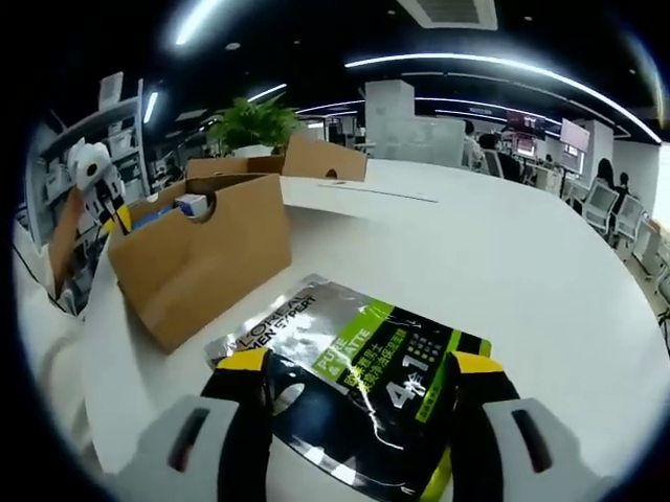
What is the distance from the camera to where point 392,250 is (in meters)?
0.240

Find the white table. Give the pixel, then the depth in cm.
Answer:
(503, 251), 23.1 cm

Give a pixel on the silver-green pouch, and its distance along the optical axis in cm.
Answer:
(361,361), 11.9 cm

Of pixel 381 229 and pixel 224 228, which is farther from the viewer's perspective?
pixel 381 229

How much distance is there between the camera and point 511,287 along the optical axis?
0.567 ft

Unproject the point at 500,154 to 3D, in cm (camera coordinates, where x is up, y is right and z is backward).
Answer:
(108.2, 158.5, -178.8)

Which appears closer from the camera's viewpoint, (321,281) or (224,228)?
(224,228)

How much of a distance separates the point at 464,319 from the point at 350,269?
0.372 feet

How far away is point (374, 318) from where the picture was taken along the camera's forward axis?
148 millimetres

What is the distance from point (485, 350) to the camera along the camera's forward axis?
11.4cm

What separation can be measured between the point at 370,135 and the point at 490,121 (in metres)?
3.140

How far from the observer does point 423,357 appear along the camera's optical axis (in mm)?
118

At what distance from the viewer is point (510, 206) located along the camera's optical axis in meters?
0.399

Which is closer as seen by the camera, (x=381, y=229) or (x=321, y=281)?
(x=321, y=281)

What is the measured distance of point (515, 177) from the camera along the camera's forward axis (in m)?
1.807

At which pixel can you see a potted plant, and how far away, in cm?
[251, 123], 64.1 cm

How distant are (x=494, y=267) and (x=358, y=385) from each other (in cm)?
18.8

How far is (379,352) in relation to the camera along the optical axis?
0.124m

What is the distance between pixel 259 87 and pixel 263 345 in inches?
219.57

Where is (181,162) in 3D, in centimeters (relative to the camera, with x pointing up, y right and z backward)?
(227.5, -420.8, -383.0)
